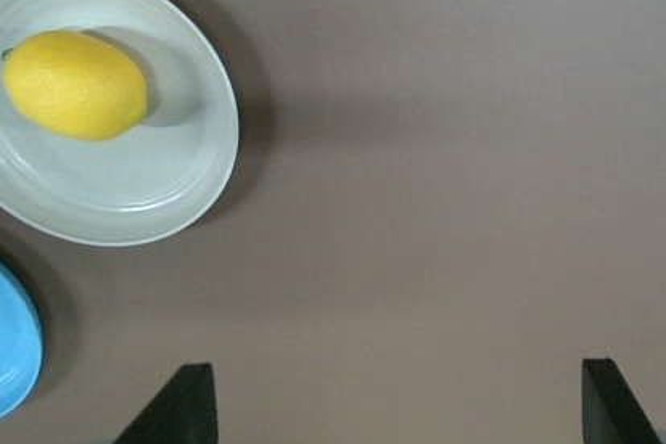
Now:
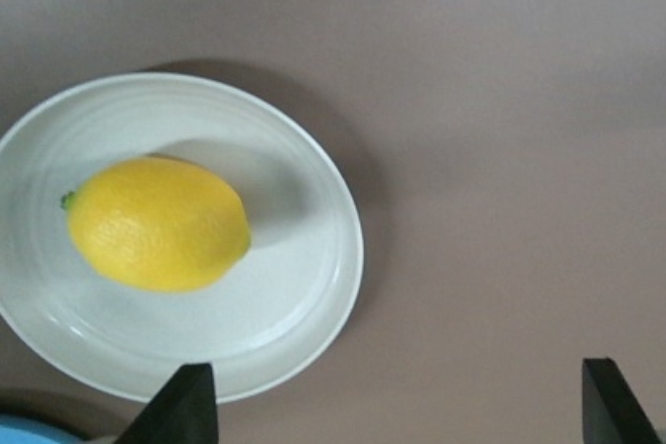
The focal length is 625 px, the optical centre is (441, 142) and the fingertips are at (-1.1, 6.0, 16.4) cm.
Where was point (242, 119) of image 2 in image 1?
[159, 18]
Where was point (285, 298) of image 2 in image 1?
[166, 171]
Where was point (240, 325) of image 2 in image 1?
[131, 188]
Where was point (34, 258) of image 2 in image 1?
out of view
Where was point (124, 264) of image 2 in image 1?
[37, 106]
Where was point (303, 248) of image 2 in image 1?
[188, 134]
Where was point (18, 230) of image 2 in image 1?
out of view
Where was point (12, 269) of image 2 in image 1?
out of view
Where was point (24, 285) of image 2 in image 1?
out of view
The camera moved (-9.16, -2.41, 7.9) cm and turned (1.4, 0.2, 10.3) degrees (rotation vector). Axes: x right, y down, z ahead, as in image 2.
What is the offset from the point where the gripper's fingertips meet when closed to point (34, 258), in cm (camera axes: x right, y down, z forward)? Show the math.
In image 1: out of view, so can't triangulate
Estimated depth: about 32.4 cm
Right of the camera: about -21.4 cm
Down from the camera: about 6.1 cm
Offset = (right, down, depth) - fingertips = (-21.4, 6.1, 32.4) - (-1.1, 6.0, 16.4) = (-20.3, 0.1, 16.0) cm
Would the fingertips close on that exact spot? no
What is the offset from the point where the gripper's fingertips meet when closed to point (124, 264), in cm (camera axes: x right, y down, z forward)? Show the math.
In image 1: (37, 106)
Lens distortion: small
With the camera's turn undone = (37, 106) rotated by (-1.4, -0.2, -10.3) degrees = (35, 194)
Disparity in x = 35 - 124 = -89 px
Pixels from centre = 35 - 441 = -406 px
Depth = (focal length * move right - pixels from centre * move ahead) / disparity = (625 * (-9.16) - (-406) * 7.9) / (-89) = (-5725 - (-3207.4)) / (-89) = -2517.6 / (-89) = 28.3 cm
Right of the camera = (x - centre x) * depth / focal length = (124 - 441) * 28.3 / 625 = -14.4 cm
Down from the camera = (y - centre y) * depth / focal length = (264 - 142) * 28.3 / 625 = 5.5 cm
Offset = (right, down, depth) - fingertips = (-14.4, 5.5, 28.3) - (-1.1, 6.0, 16.4) = (-13.3, -0.5, 11.9) cm
Would the fingertips close on that exact spot? no
